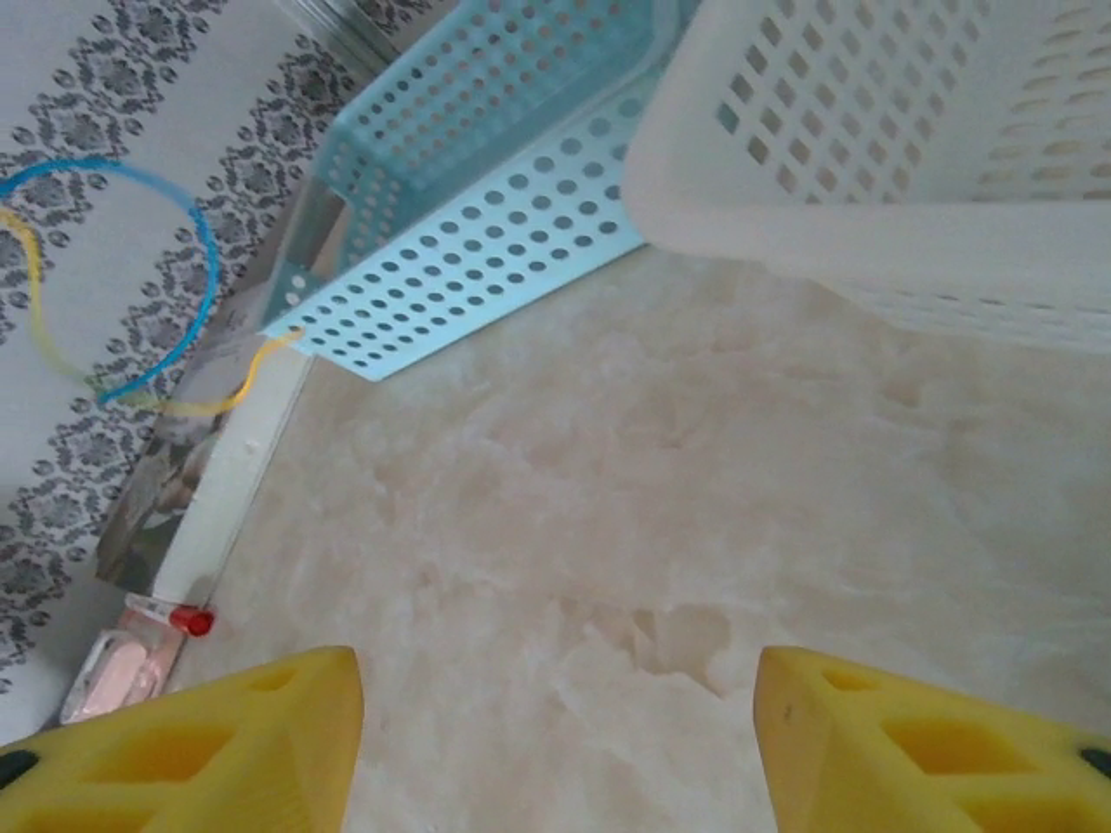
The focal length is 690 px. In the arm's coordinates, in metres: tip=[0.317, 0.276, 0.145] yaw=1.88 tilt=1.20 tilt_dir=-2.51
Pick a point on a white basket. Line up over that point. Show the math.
White basket: at (950, 117)
Where the gripper would land: (888, 790)
Gap right in the image ~ 0.087 m
Gap up in the image ~ 0.194 m
Image right, in the arm's axes = (cos(yaw), sin(yaw)) = (cos(1.88), sin(1.88)) = (-0.304, 0.953)
Image up, in the arm's axes = (-sin(yaw), cos(yaw)) = (-0.953, -0.304)
Move = gap right * image right + gap up * image up = 0.087 * (-0.304, 0.953) + 0.194 * (-0.953, -0.304) = (-0.211, 0.024) m
Goal = tip + move = (0.317, 0.276) + (-0.211, 0.024) = (0.106, 0.300) m
Length of the move = sqrt((-0.211)**2 + 0.024**2) = 0.212 m
Lined up before the move (within 0.02 m)? 0.212 >= 0.02, so no
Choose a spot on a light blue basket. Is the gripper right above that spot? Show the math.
Light blue basket: at (523, 203)
Where the gripper would land: (888, 790)
Gap right in the image ~ -0.071 m
Gap up in the image ~ 0.239 m
Image right, in the arm's axes = (cos(yaw), sin(yaw)) = (cos(1.88), sin(1.88)) = (-0.304, 0.953)
Image up, in the arm's axes = (-sin(yaw), cos(yaw)) = (-0.953, -0.304)
Move = gap right * image right + gap up * image up = -0.071 * (-0.304, 0.953) + 0.239 * (-0.953, -0.304) = (-0.206, -0.140) m
Goal = tip + move = (0.317, 0.276) + (-0.206, -0.140) = (0.111, 0.136) m
Length of the move = sqrt((-0.206)**2 + (-0.140)**2) = 0.249 m
Lined up (within 0.02 m)? 0.249 >= 0.02, so no
